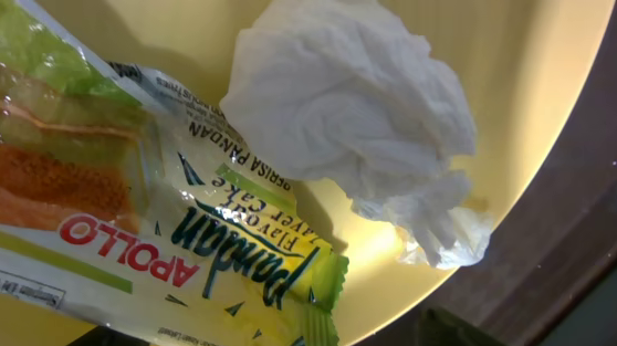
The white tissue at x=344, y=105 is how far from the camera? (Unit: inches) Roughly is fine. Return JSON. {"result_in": 3}
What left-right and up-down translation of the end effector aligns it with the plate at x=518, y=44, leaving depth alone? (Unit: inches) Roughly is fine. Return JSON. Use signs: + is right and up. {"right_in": 3, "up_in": 3}
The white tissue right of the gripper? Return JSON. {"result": true}
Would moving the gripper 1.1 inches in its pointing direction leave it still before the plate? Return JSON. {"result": true}
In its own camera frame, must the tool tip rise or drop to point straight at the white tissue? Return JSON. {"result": "up"}
